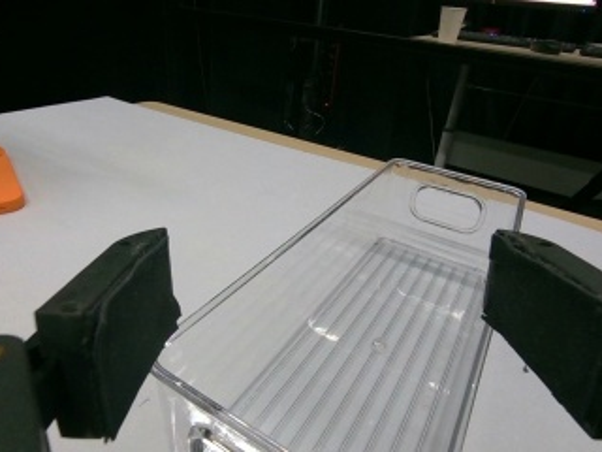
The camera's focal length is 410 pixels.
Input: Give the depth of the spot at pixel <215, 80> relative to the camera. Use metres. A rough figure will do.
Output: About 1.6 m from the camera.
Input: The spot at pixel <437, 81> and the spot at pixel <328, 177>: which one is nearer to the camera?
Output: The spot at pixel <328, 177> is the nearer one.
Input: Camera-to-spot at pixel <574, 249> range in metres? A rough figure will do.
Output: Around 0.4 m.
Input: If I'm looking through this camera, how far away is the spot at pixel <399, 31> in metres? A rough figure will do.
Output: It's about 1.6 m away.
Input: The spot at pixel <554, 187> — depth in metres? A rough figure will do.
Output: 1.6 m from the camera.
Input: Between the spot at pixel <215, 80> and the spot at pixel <574, 249>, how far is it in metres? A rough figure will do.
Output: My estimate is 1.5 m.
